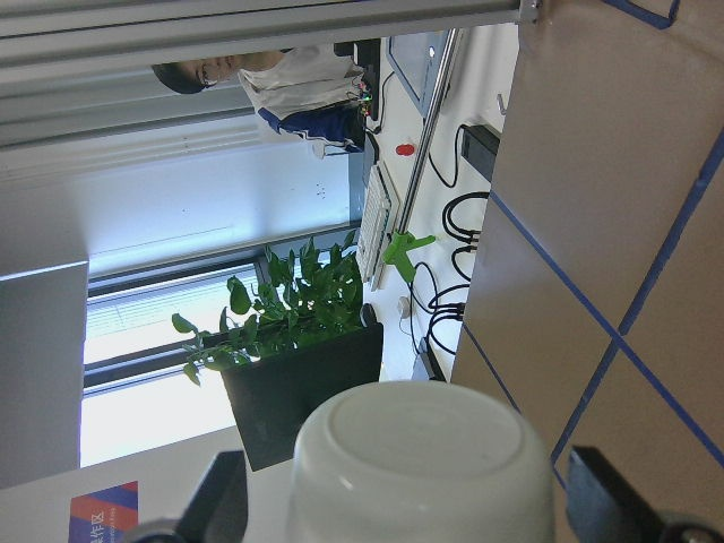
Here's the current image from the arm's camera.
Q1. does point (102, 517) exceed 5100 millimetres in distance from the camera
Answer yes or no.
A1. No.

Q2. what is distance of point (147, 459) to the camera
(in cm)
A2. 262.9

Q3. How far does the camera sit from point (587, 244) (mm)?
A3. 484

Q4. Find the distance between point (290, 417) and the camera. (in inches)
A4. 44.9

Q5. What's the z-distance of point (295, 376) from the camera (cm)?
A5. 103.4

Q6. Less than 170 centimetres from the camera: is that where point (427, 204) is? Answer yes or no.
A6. Yes.

